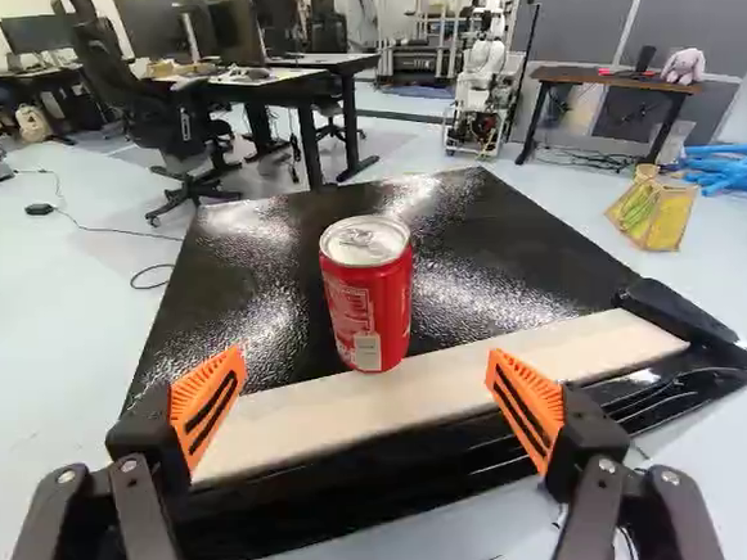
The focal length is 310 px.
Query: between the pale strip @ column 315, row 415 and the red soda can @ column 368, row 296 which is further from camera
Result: The pale strip
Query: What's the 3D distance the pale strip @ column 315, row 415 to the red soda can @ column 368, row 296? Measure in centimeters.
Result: 9.7 cm
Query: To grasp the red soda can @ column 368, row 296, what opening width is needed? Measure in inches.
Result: 2.1 in
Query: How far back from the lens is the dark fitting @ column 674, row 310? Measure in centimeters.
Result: 24.8 cm
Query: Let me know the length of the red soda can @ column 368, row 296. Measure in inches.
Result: 4.4 in
